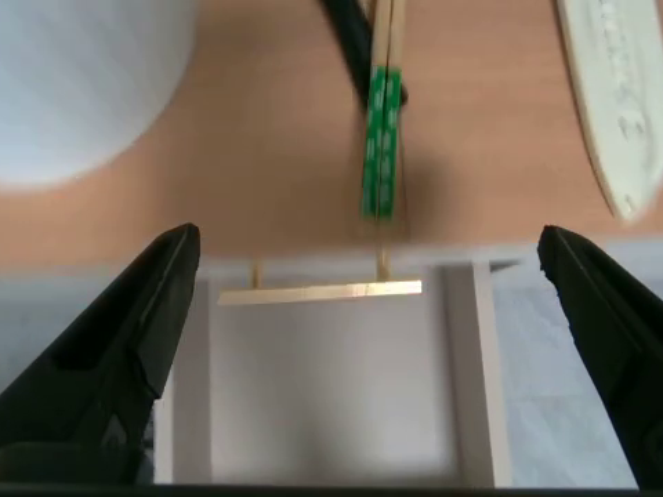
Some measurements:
i need the depth for the surface at 384,355 -> around 62.4 centimetres
How far back from the lens is the surface at 486,301? -> around 49.1 centimetres
Estimate depth: the surface at 565,383. -> around 91.7 centimetres
how far away is the surface at 438,91 from the camera in this shot -> around 20.5 centimetres
